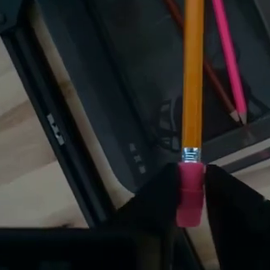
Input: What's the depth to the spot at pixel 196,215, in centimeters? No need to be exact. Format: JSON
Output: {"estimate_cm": 10}
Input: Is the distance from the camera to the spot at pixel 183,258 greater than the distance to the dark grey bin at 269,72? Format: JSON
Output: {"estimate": true}
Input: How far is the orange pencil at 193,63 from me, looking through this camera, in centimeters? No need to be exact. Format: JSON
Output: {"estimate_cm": 10}
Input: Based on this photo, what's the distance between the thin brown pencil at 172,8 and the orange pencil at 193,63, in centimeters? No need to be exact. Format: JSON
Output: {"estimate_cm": 13}
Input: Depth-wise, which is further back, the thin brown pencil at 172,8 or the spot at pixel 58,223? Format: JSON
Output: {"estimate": "spot at pixel 58,223"}
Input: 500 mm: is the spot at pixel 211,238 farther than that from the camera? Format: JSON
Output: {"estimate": false}
